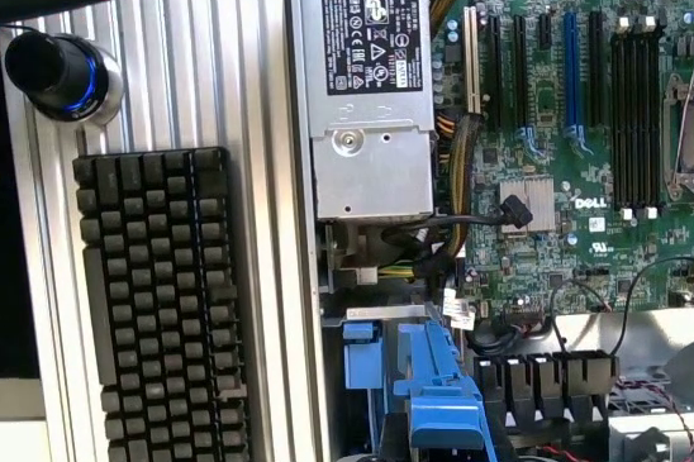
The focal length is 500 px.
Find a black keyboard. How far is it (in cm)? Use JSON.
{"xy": [155, 208], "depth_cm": 40.1}
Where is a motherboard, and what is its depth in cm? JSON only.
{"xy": [647, 106], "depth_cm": 40.8}
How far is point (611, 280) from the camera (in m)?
0.425
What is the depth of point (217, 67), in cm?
42.2
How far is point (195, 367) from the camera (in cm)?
41.0
